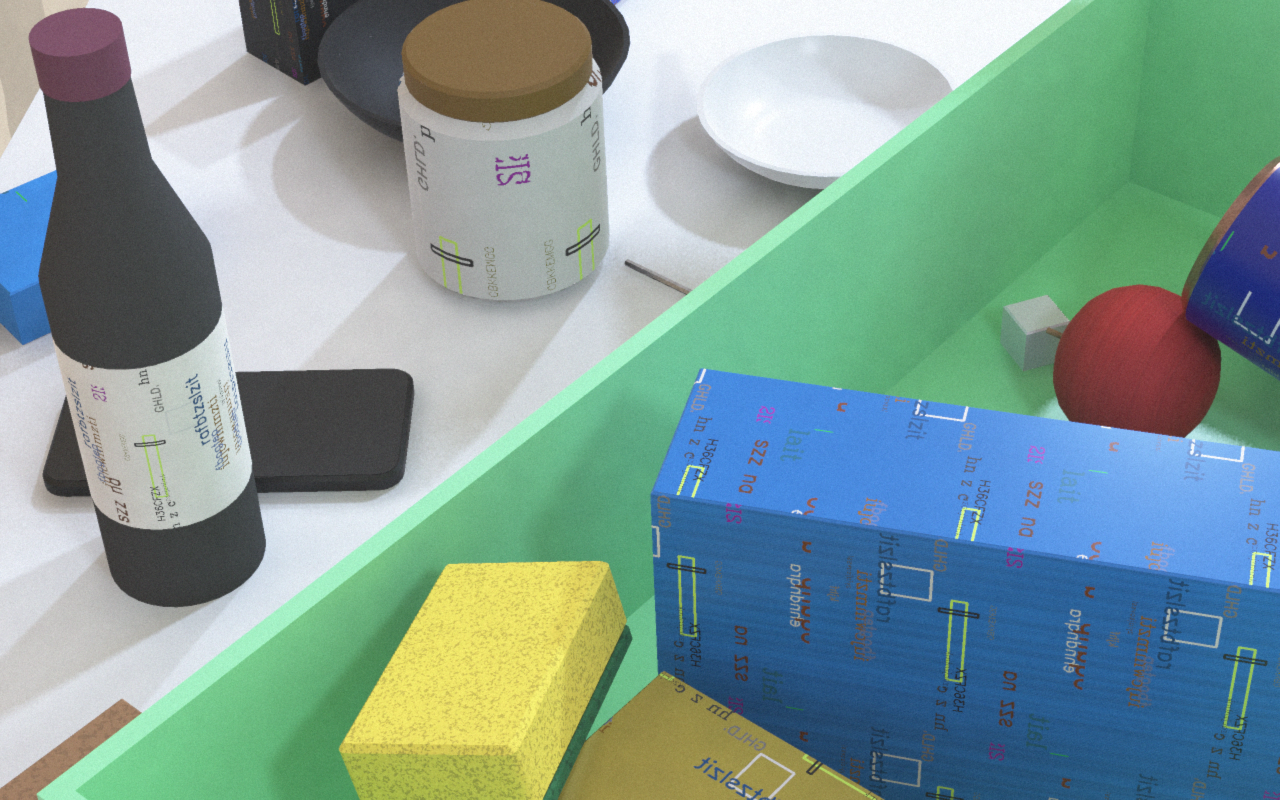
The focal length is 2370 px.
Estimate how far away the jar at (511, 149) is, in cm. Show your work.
Actual size ≈ 8.4 cm
Opposite edges: (405, 155), (604, 145)
Size in pixels = √((604 - 405)² + (155 - 145)²) = 199 px
Depth = focal length × actual size / size in pixels = 2370 × 8.4 / 199 = 100.0 cm
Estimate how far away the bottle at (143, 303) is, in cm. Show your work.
Actual size ≈ 5.9 cm
Opposite edges: (50, 326), (218, 286)
Size in pixels = √((218 - 50)² + (326 - 286)²) = 173 px
Depth = focal length × actual size / size in pixels = 2370 × 5.9 / 173 = 80.8 cm
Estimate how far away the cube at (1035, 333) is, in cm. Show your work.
Actual size ≈ 2.8 cm
Opposite edges: (1026, 300), (1044, 365)
Size in pixels = √((1044 - 1026)² + (365 - 300)²) = 67 px
Depth = focal length × actual size / size in pixels = 2370 × 2.8 / 67 = 99.0 cm
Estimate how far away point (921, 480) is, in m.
0.693
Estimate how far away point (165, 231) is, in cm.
79.9
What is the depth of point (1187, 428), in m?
0.905
